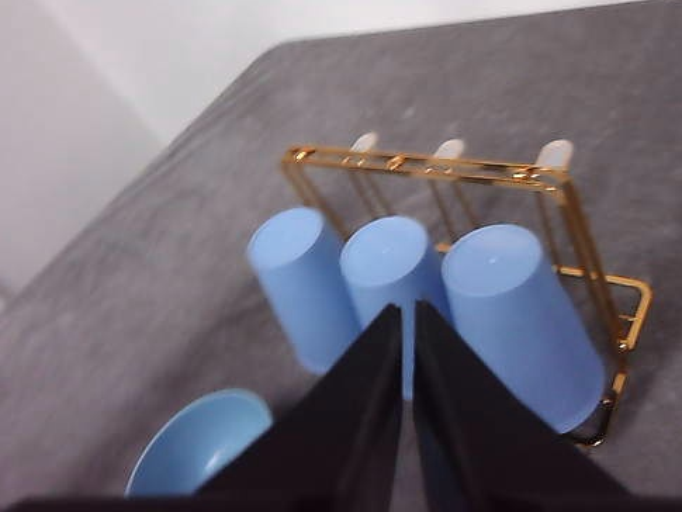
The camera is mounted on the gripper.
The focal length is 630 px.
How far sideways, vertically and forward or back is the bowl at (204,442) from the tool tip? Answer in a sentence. It needs 15.6 centimetres to the left, 30.3 centimetres down and 28.1 centimetres forward.
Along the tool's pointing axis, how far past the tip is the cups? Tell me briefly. 17.8 centimetres forward.
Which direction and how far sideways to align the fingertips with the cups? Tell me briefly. 5.7 centimetres to the right or so.
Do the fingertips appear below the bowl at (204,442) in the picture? No.
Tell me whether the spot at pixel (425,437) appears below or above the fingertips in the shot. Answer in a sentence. The spot at pixel (425,437) appears below the fingertips in the shot.
